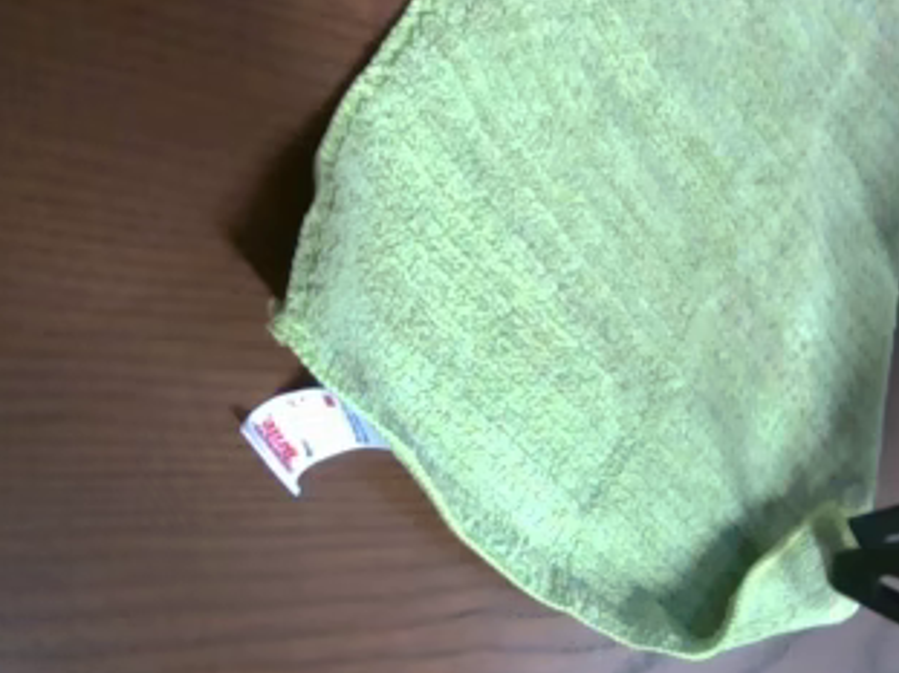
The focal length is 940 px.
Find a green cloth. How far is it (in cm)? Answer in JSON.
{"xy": [594, 293], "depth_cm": 28.6}
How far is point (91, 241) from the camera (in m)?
0.195
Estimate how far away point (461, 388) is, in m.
0.260
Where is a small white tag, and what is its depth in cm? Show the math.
Position in the image: (304, 428)
Opposite edges: (260, 458), (354, 411)
Size in pixels = √((354 - 260)² + (458 - 411)²) = 105 px
True size ≈ 2.7 cm
Depth = focal length × true size / size in pixels = 940 × 2.7 / 105 = 24.2 cm
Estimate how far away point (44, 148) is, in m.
0.187
